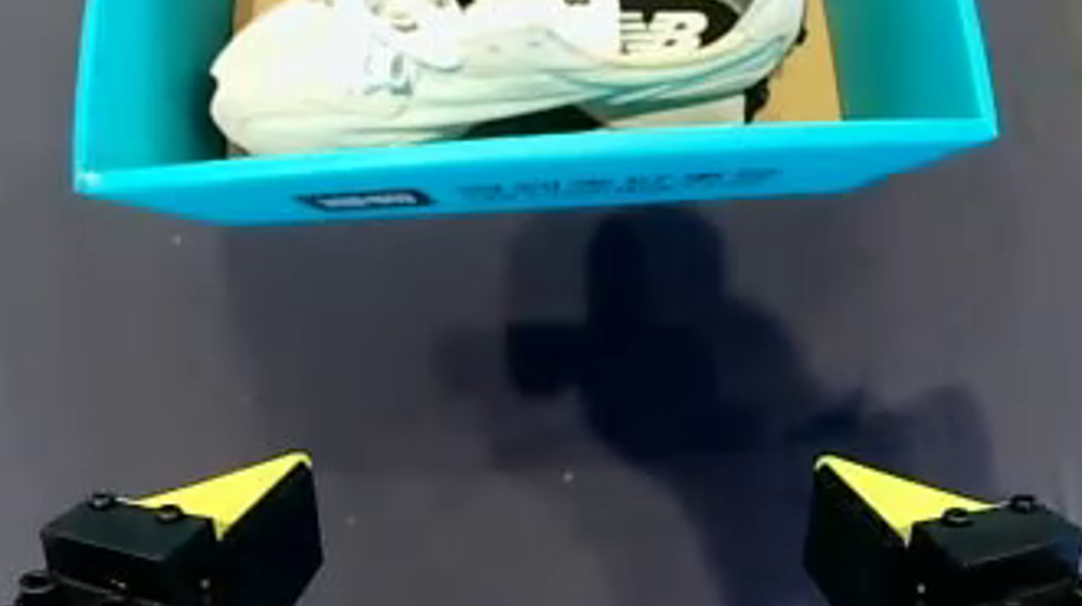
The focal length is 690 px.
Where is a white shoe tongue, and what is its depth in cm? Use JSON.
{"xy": [568, 1], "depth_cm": 27.8}
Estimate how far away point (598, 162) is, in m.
0.241
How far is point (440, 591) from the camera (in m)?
0.346
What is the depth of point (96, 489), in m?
0.343
